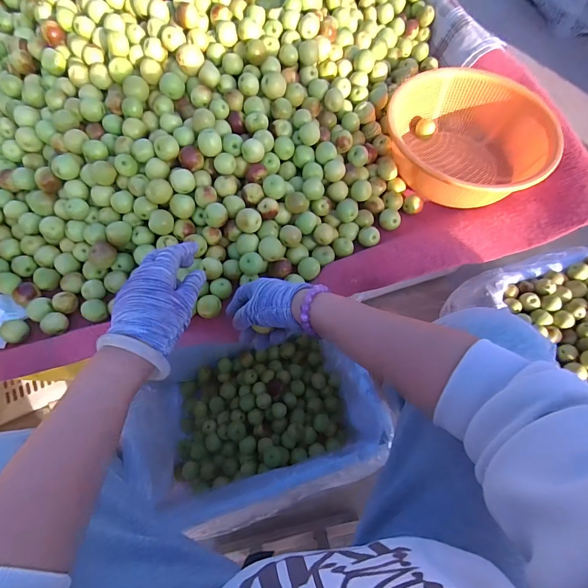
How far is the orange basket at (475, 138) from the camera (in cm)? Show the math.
Edge pixels: (390, 138), (563, 138)
Real size ≈ 28.3 cm
Size in the image = 563 − 390 = 173 px
Focal length ≈ 360 px
Distance = focal length × real size ÷ size in the image = 360 × 28.3 ÷ 173 = 58.9 cm
